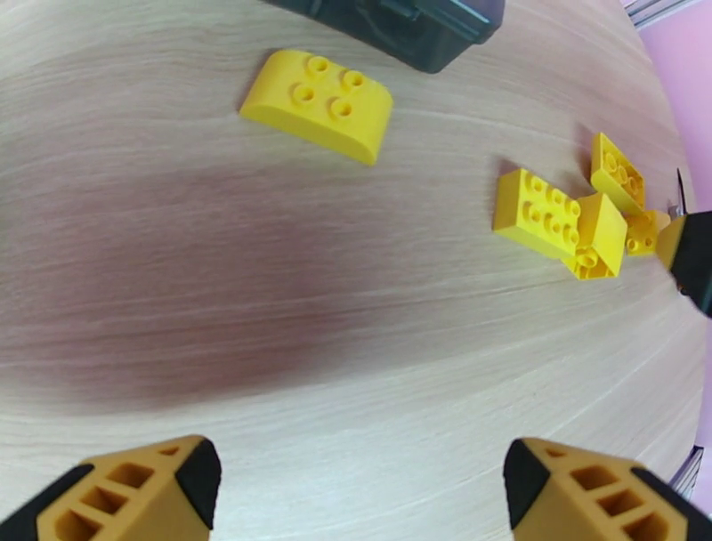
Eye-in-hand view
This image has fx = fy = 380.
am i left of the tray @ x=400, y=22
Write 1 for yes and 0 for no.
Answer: 1
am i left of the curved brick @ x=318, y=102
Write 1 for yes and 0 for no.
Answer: 0
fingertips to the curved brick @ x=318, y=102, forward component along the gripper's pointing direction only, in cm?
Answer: 9.3
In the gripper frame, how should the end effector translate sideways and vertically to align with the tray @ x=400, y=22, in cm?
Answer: right by 1.7, up by 12.2
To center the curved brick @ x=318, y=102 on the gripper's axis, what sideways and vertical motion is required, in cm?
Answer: left by 1.8, up by 8.3
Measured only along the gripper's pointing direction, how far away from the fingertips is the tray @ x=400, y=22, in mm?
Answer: 116
